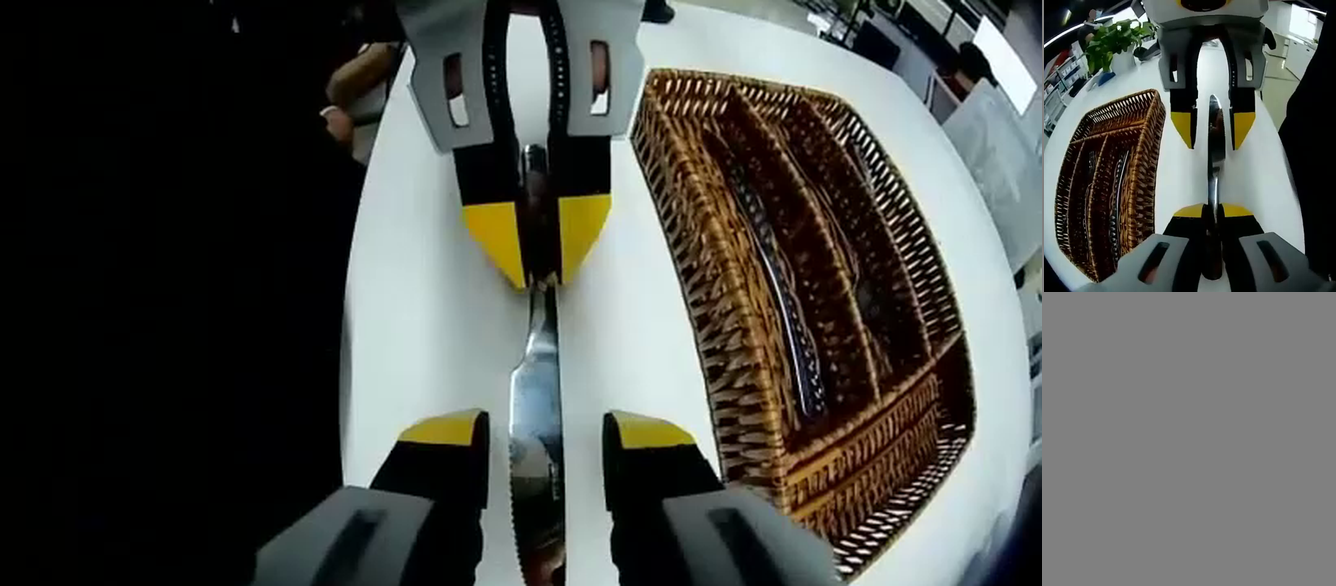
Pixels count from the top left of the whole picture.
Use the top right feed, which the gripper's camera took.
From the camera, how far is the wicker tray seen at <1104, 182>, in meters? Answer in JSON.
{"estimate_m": 0.168}
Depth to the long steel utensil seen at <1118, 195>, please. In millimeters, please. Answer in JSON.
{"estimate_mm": 169}
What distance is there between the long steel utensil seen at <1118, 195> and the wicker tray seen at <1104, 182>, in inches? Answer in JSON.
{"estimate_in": 1.2}
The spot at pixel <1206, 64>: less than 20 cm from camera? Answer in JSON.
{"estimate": false}
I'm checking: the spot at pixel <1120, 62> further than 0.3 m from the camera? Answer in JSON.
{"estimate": true}
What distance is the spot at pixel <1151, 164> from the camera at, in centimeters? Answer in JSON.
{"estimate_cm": 17.7}
